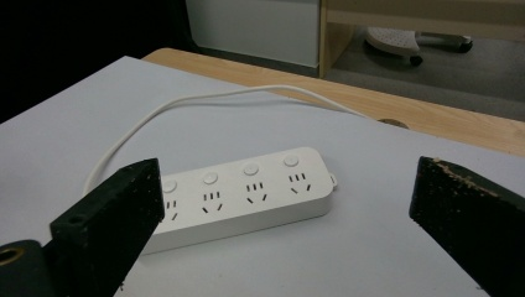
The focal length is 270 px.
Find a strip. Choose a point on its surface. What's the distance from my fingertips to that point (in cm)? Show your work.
Where the fingertips would meet: at (283, 164), depth: about 11.2 cm
Strip: at (242, 196), depth: about 25.2 cm
Ahead = object depth - fingertip depth = 25.2 - 11.2 = 14.0 cm
Right of the fingertips: about -2.8 cm
Down from the fingertips: about 3.8 cm
Straight-line distance = sqrt(ahead^2 + right^2 + down^2) = sqrt(14.0^2 + (-2.8)^2 + 3.8^2) = 14.8 cm
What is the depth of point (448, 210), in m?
0.079
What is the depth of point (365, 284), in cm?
21.4
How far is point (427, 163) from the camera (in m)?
0.087
